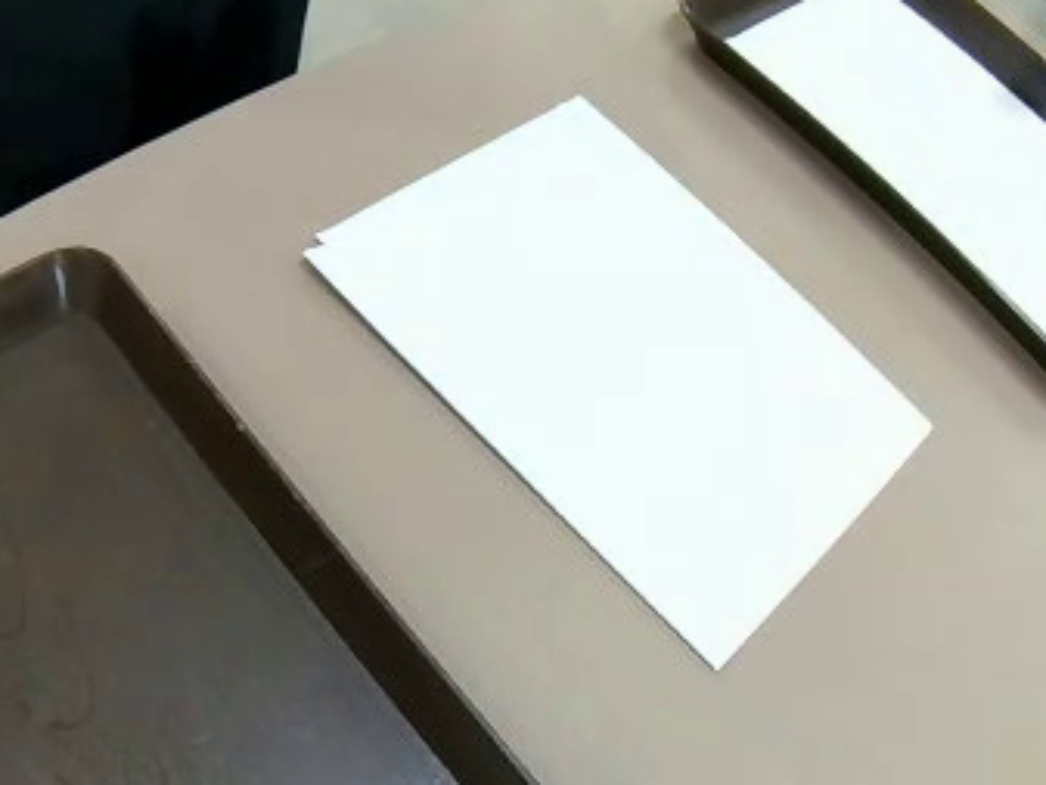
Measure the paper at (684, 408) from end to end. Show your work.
Actual span ≈ 29.9 cm
Opposite edges: (446, 169), (827, 551)
Apparent span = √((827 − 446)² + (551 − 169)²) = 540 px
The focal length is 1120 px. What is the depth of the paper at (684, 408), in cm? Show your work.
Distance from the camera = focal length × actual span ÷ apparent span = 1120 × 29.9 ÷ 540 = 62.0 cm
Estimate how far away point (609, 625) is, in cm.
51.8
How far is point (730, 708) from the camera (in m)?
0.51
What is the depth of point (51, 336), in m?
0.53
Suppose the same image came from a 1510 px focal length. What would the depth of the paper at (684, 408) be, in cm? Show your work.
Distance from the camera = focal length × actual span ÷ apparent span = 1510 × 29.9 ÷ 540 = 83.6 cm
